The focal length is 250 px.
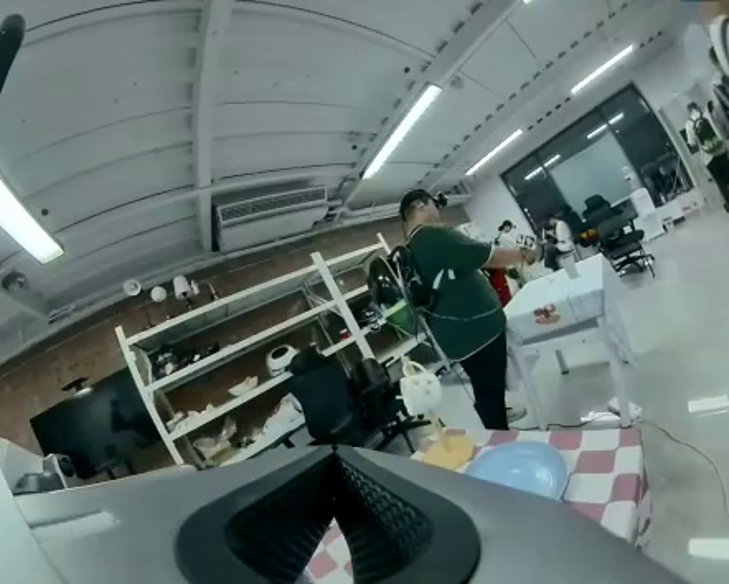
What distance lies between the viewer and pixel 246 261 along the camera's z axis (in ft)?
9.299

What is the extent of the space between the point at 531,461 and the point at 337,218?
3367 mm

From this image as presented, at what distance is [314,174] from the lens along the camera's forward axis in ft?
8.222

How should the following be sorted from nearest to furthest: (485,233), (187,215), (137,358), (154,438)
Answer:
(154,438), (137,358), (187,215), (485,233)

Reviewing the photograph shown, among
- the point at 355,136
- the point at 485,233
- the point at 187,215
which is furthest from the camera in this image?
the point at 485,233

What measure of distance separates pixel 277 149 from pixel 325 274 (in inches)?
50.90

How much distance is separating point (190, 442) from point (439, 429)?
2.413m

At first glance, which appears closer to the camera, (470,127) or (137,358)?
(137,358)

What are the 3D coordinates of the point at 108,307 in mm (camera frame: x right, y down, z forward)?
(-2681, 69, 1862)

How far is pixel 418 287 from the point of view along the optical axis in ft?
4.180

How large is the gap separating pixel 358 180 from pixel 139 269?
9.208 feet

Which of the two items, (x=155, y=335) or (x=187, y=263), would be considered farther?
(x=187, y=263)

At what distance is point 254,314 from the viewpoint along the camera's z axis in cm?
262.8

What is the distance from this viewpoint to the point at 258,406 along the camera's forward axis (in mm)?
2116

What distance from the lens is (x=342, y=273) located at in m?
3.398

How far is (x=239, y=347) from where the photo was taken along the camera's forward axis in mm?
1896

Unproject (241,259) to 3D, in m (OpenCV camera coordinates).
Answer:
(-1.470, -0.418, 2.814)

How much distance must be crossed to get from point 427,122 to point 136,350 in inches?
157.58

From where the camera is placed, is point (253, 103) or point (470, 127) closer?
point (253, 103)

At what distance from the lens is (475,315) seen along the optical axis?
1.177 meters

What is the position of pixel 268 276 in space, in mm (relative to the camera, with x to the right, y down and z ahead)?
(-1161, -208, 2897)

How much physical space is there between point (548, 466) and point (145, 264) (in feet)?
11.277

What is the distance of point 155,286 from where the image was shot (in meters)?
2.177
